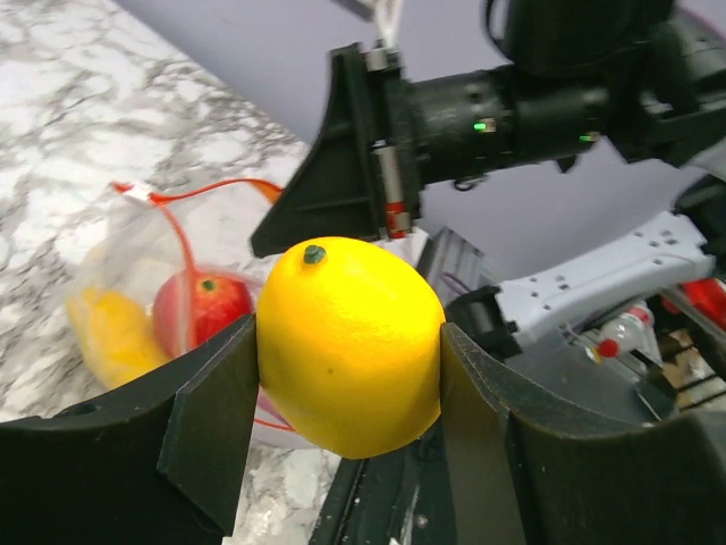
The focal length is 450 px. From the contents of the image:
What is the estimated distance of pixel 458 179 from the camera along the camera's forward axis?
25.3 cm

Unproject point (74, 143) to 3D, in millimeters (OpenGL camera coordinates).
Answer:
(-332, 153, -500)

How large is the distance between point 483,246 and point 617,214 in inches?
8.60

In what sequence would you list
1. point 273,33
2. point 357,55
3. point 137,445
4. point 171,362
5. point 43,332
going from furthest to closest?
point 273,33, point 43,332, point 357,55, point 171,362, point 137,445

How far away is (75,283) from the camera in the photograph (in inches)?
15.52

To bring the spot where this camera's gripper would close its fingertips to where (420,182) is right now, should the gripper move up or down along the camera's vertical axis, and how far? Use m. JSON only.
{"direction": "up", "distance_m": 0.071}

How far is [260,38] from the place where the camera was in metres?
0.691

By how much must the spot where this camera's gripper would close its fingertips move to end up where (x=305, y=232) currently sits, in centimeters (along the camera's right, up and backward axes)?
(-2.9, 4.6, -11.2)

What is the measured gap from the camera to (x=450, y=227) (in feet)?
2.631

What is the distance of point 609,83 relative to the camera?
0.223m

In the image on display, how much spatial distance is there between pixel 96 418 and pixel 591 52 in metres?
0.229

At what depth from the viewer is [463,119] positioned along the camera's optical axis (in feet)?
0.741

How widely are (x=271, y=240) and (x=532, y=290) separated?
307mm

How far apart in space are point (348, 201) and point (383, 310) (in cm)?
13.5

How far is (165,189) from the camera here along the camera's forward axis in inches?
20.88

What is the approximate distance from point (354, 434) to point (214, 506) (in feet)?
0.138

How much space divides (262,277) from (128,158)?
0.215m

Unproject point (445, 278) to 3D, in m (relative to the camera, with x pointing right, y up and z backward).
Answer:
(0.125, -0.001, -0.705)

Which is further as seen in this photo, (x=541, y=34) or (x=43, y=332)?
(x=43, y=332)

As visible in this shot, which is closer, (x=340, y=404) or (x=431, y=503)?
(x=340, y=404)

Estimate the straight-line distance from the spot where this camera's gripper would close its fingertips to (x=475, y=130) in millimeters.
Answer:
138

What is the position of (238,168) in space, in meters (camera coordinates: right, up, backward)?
(-0.178, 0.152, -0.618)

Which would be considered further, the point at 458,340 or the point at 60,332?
the point at 60,332

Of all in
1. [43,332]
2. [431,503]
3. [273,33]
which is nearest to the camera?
[43,332]

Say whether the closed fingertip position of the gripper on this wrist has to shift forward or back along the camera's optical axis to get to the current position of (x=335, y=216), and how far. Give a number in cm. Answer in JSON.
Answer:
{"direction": "forward", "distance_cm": 10.7}

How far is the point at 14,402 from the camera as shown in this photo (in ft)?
1.104

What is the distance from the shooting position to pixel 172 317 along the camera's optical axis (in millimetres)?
321
